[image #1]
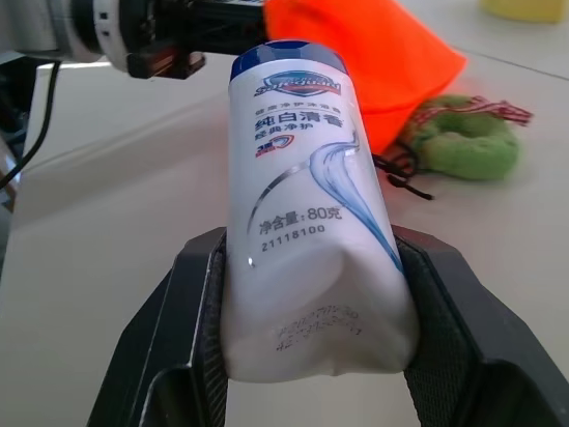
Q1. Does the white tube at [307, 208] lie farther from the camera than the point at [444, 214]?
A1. no

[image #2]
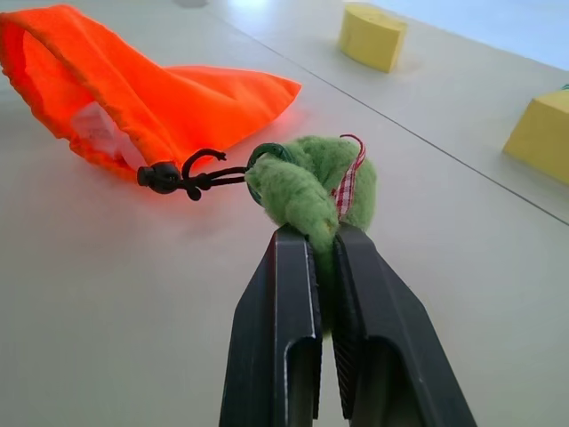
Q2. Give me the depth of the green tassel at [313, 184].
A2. 9.1 cm

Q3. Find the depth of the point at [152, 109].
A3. 21.9 cm

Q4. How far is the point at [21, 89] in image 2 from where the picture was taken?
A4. 20.7 cm

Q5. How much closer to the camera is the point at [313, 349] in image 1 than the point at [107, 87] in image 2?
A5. 12.1 cm

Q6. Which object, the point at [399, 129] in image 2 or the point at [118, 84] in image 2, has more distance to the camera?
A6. the point at [399, 129] in image 2

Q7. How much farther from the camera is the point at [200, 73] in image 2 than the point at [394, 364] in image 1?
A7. 20.2 cm

